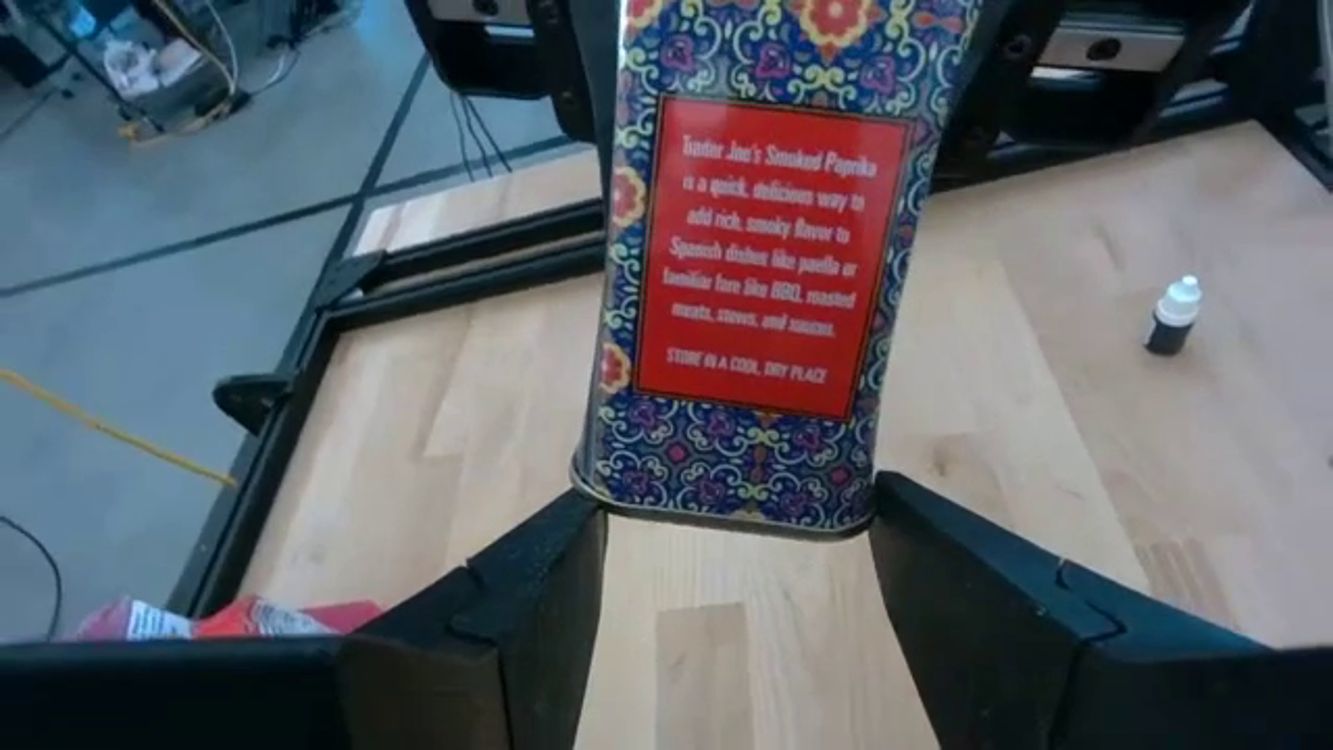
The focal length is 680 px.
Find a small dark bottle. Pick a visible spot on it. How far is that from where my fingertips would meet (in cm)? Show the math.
Where the fingertips would meet: at (734, 500), depth: about 11.0 cm
Small dark bottle: at (1175, 317), depth: about 34.7 cm
Forward = object depth - fingertip depth = 34.7 - 11.0 = 23.7 cm
Right of the fingertips: about 25.2 cm
Down from the fingertips: about -5.3 cm
Total distance = sqrt(forward^2 + right^2 + down^2) = sqrt(23.7^2 + 25.2^2 + (-5.3)^2) = 35.0 cm
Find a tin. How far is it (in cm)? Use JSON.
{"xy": [771, 251], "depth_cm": 8.1}
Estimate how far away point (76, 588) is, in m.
1.723
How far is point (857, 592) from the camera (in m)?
0.337
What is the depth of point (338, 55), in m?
3.912
